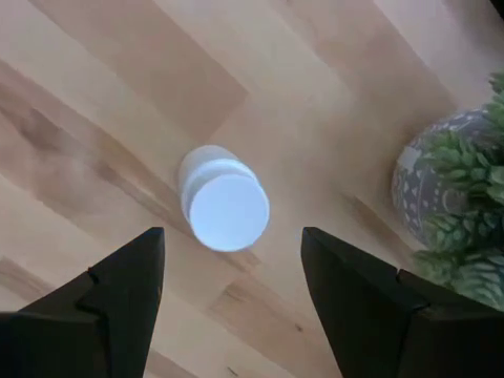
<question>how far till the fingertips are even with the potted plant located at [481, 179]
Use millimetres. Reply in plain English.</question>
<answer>The forward offset of the potted plant located at [481, 179] from the gripper's fingertips along the gripper's pointing direction is 40 mm.</answer>
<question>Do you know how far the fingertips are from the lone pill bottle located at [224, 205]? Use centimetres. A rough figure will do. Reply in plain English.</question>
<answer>Measured from the fingertips, the lone pill bottle located at [224, 205] is 4 cm away.</answer>
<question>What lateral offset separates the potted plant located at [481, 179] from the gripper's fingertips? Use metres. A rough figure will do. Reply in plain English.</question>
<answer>The left-right offset of the potted plant located at [481, 179] with respect to the end effector is 0.10 m right.</answer>
